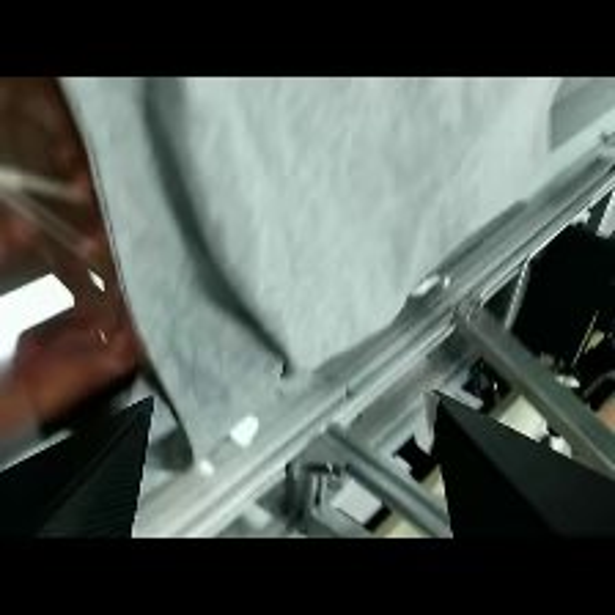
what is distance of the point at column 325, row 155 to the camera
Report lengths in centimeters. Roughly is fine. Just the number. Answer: 35
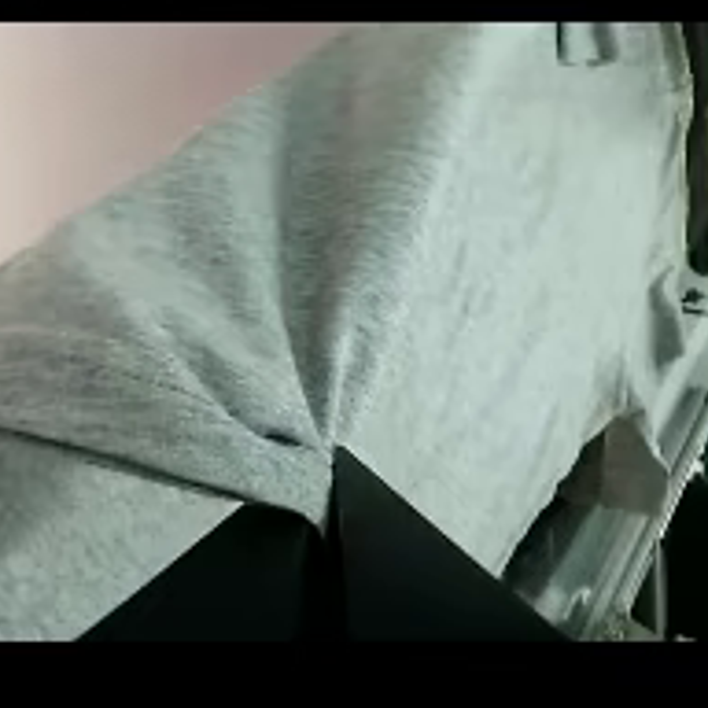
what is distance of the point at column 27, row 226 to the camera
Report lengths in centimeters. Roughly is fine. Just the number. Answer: 23
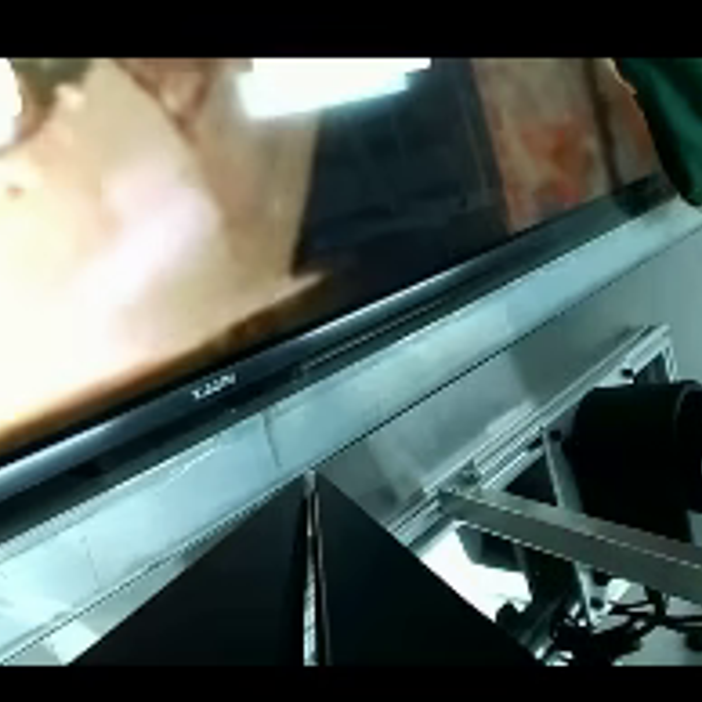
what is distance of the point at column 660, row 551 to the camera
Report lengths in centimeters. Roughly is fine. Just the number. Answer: 38
